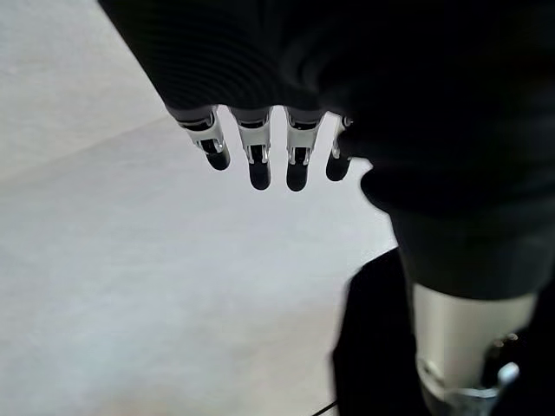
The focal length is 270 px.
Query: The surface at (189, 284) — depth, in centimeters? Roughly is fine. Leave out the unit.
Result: 58
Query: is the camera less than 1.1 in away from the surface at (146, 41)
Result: No
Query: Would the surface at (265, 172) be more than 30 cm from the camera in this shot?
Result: No
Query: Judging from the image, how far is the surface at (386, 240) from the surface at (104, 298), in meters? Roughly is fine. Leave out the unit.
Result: 0.63
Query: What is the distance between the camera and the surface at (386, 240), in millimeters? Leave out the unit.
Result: 642
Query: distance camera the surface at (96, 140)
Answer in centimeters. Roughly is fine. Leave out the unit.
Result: 84
